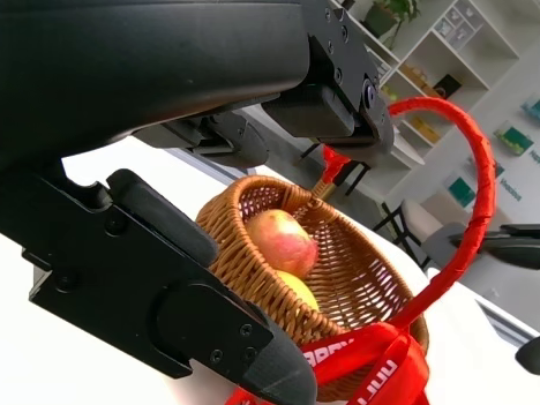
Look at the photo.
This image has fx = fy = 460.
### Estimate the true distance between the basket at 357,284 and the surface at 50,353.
Looks like 10.1 inches.

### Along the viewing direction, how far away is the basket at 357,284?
16.2 inches, roughly.

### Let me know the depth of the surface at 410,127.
About 152.5 inches from the camera.

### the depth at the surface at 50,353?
I'd say 9.5 inches.

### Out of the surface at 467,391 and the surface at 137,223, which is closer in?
The surface at 137,223 is nearer.

